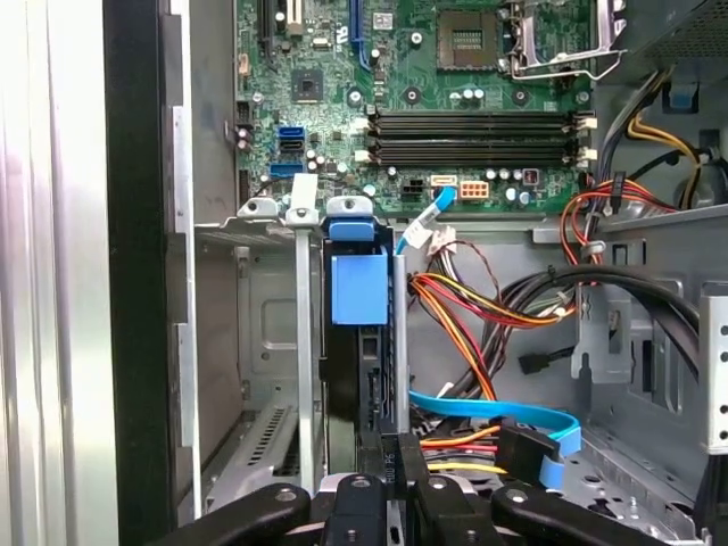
Q: What depth does the camera see the disk at x=358, y=342 at?
A: ~17.7 cm
Q: What depth does the camera see the surface at x=31, y=171 at?
A: ~32.3 cm
Q: What depth does the camera see the surface at x=703, y=281 at?
A: ~21.5 cm
Q: What depth does the camera see the surface at x=582, y=100 at?
A: ~31.2 cm
Q: What depth does the camera see the surface at x=618, y=432 at?
A: ~29.0 cm
Q: What depth does the camera see the surface at x=82, y=80 at?
A: ~32.1 cm
Q: Range to the surface at x=594, y=322?
A: ~27.5 cm
